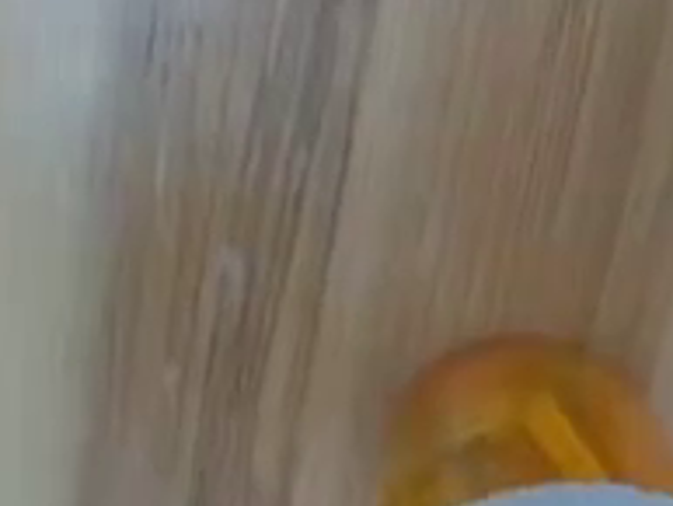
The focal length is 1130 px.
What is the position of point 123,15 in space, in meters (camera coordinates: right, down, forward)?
(-0.025, -0.028, 0.145)

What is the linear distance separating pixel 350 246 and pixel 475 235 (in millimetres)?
16

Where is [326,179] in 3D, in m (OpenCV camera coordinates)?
(-0.001, -0.009, 0.146)

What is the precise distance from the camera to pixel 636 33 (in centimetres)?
14.0

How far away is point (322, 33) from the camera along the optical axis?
5.63 inches

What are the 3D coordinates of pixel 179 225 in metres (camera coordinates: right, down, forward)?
(-0.020, -0.003, 0.148)

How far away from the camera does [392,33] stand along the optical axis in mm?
142

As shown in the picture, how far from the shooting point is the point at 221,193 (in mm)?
147

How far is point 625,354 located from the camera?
0.479 ft

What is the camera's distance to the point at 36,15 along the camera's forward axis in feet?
0.477

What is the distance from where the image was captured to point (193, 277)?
5.87 inches

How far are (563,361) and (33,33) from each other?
0.256 feet

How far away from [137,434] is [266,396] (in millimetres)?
18

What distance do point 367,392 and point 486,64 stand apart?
4.5 cm

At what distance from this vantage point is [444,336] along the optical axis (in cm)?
14.8

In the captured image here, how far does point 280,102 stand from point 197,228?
1.9cm

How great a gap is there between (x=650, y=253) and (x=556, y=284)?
0.013 m

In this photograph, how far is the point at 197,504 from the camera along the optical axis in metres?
0.154
